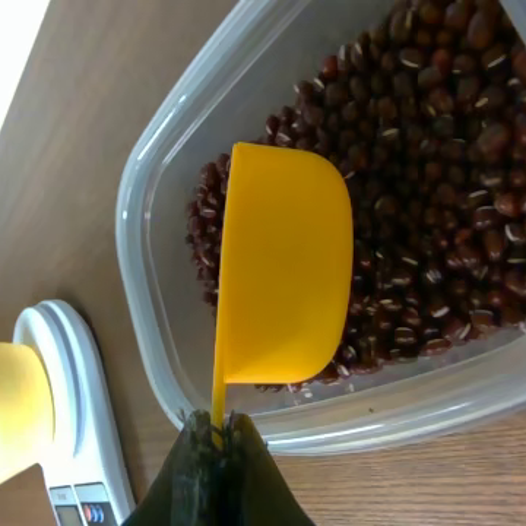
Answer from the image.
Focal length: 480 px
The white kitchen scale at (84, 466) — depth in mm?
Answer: 375 millimetres
